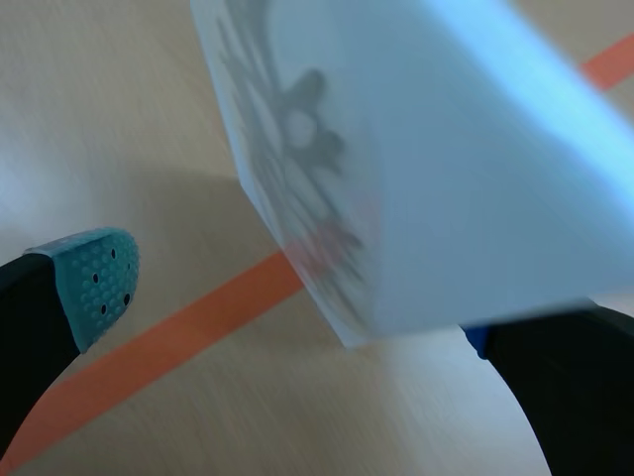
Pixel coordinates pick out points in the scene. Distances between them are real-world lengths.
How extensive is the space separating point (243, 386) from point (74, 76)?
0.608 ft

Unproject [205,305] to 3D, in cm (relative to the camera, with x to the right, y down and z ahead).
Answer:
(-5.1, 3.0, 16.8)

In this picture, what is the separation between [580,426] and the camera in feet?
0.233

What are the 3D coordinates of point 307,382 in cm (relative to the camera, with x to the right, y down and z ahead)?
(-0.7, 6.0, 15.9)

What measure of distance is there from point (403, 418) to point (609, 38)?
0.239 meters

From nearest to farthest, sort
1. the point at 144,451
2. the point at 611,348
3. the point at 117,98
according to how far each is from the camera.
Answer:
the point at 611,348
the point at 144,451
the point at 117,98

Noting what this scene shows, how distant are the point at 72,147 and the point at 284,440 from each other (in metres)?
0.172

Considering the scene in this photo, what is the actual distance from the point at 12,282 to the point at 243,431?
10.8 centimetres

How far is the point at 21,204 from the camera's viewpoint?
18.2 cm

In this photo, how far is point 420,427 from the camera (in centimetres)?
15.4

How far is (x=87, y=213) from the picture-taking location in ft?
0.594

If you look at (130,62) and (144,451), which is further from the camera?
(130,62)

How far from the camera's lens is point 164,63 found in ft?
0.689

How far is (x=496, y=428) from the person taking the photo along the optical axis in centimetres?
15.5

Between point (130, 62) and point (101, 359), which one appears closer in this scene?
point (101, 359)

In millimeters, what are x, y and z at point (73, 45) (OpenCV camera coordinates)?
(-140, -107, 214)

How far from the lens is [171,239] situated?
0.178 m

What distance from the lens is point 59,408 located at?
0.154 meters

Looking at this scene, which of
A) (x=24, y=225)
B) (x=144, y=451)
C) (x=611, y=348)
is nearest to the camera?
(x=611, y=348)

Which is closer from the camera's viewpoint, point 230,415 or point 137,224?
point 230,415

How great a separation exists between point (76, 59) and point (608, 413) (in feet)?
0.877

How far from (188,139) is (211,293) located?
80 millimetres

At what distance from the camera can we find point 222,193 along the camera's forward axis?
18.6 cm
